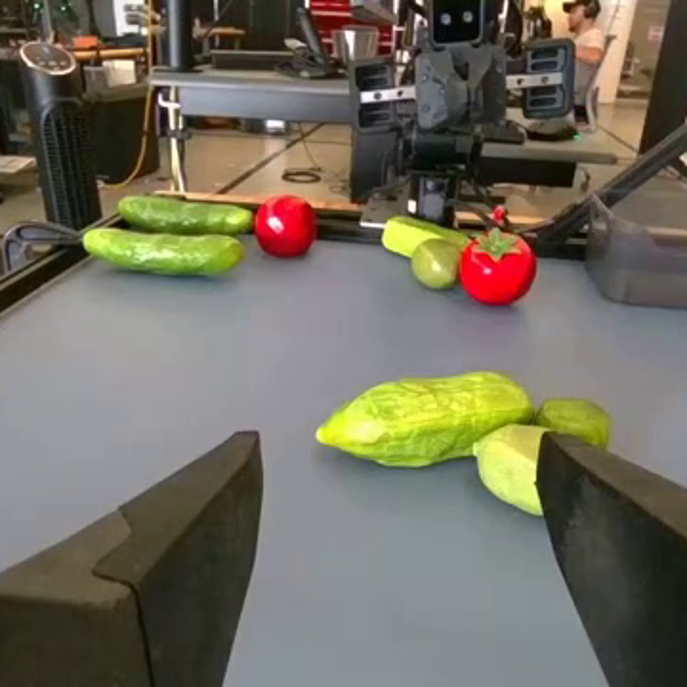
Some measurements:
If you stood opposite the camera facing the lens, which side is the green cucumber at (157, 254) on, left or right?
Answer: Right.
Suppose I mirror this picture across its vertical axis. Would the green cucumber then appear on the left or right?
Answer: Right.
If something struck the glossy red tomato at (497, 258) on its right as seen in the photo, would the glossy red tomato at (497, 258) move toward the middle or the edge of the frame?
Answer: The middle.
To hold on to the glossy red tomato at (497, 258) for as long as possible while panning, which way should the camera go, right or left?
Answer: Right.
If a robot that mixes up left and right were told to grab the one on the right in this view, which of the lime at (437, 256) or the round glossy red toy fruit at (285, 228) would it grab?
Answer: The round glossy red toy fruit.
If a push sent the round glossy red toy fruit at (285, 228) sliding away from the lime, which direction would it head from the camera's viewpoint, right or left?
Answer: Left.
